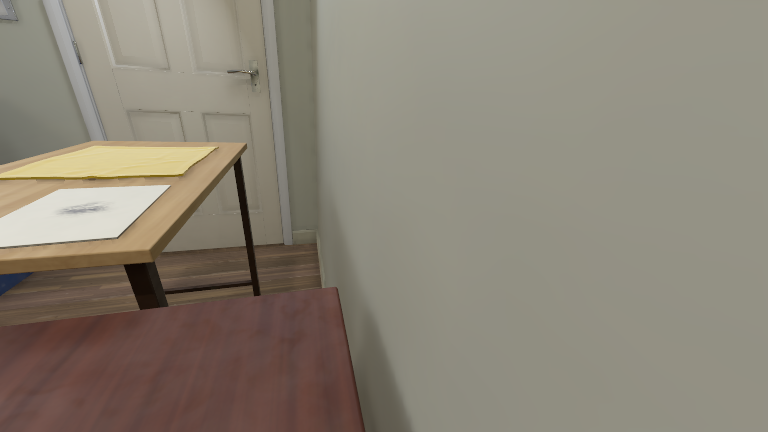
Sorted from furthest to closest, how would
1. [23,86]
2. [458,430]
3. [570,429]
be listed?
[23,86]
[458,430]
[570,429]

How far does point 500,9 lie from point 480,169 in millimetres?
60

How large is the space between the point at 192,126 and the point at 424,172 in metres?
1.722

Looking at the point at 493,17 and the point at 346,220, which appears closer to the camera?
the point at 493,17

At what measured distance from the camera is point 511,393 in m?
0.112

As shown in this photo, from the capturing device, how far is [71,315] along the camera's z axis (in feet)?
4.043

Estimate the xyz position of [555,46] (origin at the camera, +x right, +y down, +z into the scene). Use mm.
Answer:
(51, -51, 85)

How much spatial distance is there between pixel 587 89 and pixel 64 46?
1.978 meters

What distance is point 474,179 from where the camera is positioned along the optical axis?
129 mm

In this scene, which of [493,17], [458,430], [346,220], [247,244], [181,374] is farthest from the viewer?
[247,244]

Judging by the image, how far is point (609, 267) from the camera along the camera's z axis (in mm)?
73

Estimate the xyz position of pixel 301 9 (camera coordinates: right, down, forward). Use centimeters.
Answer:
(-41.1, -102.8, 140.6)

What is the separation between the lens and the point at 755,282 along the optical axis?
0.049 m

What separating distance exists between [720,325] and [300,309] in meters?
0.326

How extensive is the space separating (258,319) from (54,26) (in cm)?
179.4

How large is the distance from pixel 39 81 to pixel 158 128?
45.1cm

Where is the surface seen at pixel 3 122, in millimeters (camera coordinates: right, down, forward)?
(-1731, -425, 1285)

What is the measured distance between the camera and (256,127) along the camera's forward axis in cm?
156.7

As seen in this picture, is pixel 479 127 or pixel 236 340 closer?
pixel 479 127

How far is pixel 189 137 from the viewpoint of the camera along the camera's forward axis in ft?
4.929

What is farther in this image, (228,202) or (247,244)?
(228,202)

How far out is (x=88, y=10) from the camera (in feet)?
3.987

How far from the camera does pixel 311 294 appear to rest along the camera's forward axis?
349 mm
